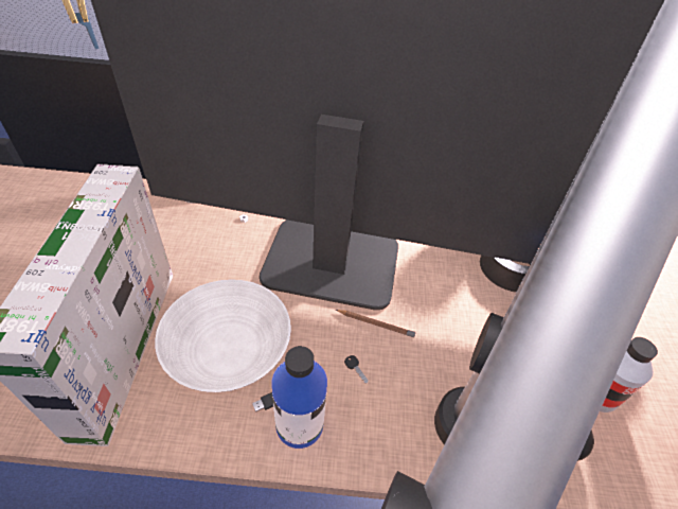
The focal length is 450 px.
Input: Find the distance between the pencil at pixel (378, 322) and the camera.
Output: 68.2cm
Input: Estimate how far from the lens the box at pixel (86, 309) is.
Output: 47.1cm
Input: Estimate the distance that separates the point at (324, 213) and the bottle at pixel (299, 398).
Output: 28.2cm
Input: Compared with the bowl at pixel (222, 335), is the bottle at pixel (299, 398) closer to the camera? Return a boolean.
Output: true
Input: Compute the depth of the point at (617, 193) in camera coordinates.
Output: 19.7cm
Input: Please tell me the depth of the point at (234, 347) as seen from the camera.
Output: 64.3cm
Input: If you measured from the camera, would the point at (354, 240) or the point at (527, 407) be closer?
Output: the point at (527, 407)
